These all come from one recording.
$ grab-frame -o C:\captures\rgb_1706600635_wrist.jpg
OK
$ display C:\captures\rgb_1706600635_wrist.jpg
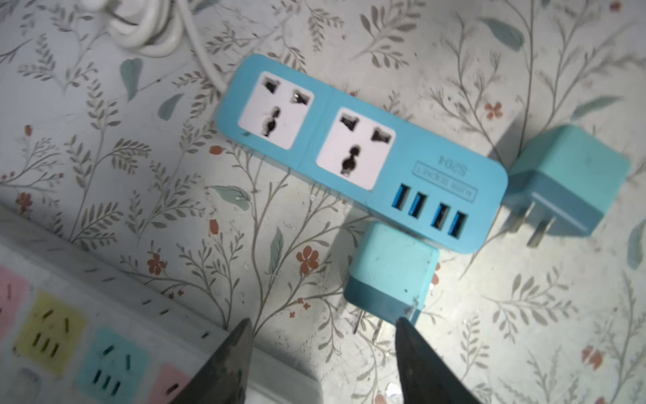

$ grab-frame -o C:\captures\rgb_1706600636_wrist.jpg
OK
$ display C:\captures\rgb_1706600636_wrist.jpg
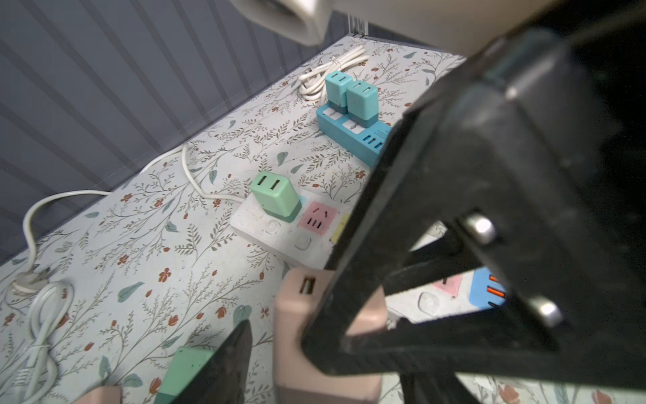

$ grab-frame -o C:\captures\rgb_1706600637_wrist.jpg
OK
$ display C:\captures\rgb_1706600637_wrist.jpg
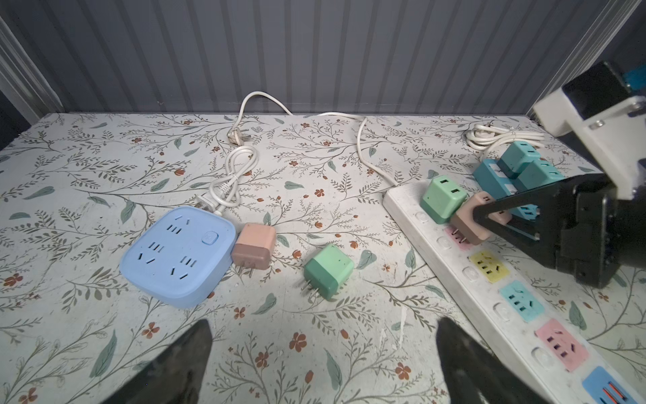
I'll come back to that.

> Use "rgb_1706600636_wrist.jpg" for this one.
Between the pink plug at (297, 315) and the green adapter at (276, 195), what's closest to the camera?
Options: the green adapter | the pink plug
the pink plug
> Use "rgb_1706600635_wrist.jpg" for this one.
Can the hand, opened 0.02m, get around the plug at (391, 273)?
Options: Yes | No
No
